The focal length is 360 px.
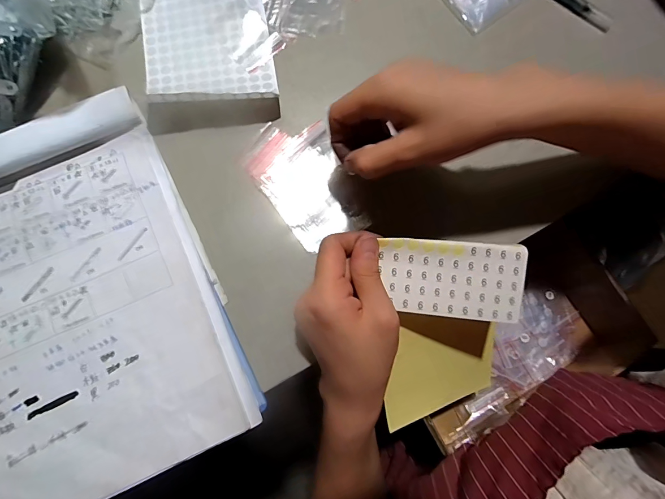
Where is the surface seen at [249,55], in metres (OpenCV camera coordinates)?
(-0.081, -0.191, 0.349)

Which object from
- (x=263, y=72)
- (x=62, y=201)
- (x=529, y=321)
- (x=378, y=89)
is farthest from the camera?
(x=529, y=321)

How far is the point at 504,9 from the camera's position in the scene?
1.211 feet

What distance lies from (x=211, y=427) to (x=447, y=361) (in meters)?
0.220

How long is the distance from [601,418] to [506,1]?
0.393m

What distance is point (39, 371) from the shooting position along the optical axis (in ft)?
0.948

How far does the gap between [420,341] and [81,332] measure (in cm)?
29.5

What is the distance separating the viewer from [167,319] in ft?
0.985

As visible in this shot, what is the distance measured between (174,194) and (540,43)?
39.4 centimetres

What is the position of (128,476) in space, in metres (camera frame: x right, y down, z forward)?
(-0.159, 0.176, 0.277)

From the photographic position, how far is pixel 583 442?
8.47 inches

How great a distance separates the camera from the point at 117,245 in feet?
1.012

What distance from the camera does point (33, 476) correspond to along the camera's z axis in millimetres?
275

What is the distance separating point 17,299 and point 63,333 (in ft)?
0.161

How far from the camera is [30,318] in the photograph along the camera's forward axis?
11.67 inches

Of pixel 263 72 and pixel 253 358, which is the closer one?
pixel 253 358

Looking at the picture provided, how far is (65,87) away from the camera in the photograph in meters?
0.348

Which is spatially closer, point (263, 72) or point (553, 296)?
point (263, 72)

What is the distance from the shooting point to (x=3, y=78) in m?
0.304

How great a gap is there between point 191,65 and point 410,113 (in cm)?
24.6

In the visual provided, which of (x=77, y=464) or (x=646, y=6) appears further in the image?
(x=646, y=6)

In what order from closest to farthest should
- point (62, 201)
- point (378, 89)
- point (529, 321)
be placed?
point (378, 89)
point (62, 201)
point (529, 321)

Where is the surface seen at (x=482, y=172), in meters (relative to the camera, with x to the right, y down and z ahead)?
(0.144, -0.074, 0.341)
